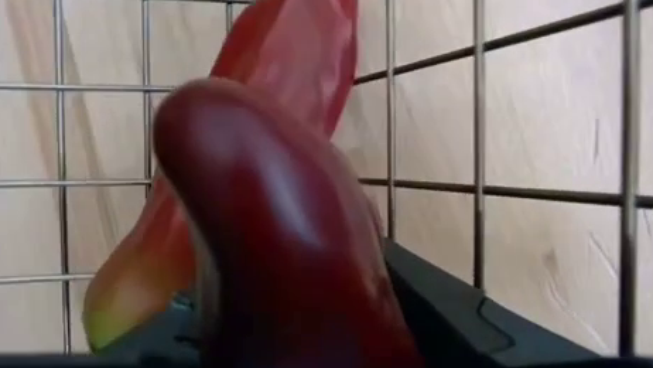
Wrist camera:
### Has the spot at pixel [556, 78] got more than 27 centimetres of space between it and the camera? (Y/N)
N.

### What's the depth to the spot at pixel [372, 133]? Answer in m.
Relative to the camera, the spot at pixel [372, 133] sits at a depth of 0.145 metres.

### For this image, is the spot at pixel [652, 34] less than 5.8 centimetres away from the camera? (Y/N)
N.

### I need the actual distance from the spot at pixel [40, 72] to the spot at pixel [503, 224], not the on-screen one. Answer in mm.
The direct distance between the spot at pixel [40, 72] and the spot at pixel [503, 224] works out to 170 millimetres.

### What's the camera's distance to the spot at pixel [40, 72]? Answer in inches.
Looking through the camera, the spot at pixel [40, 72] is about 6.4 inches away.

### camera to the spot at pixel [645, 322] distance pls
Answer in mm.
From where the picture was taken, the spot at pixel [645, 322] is about 135 millimetres away.

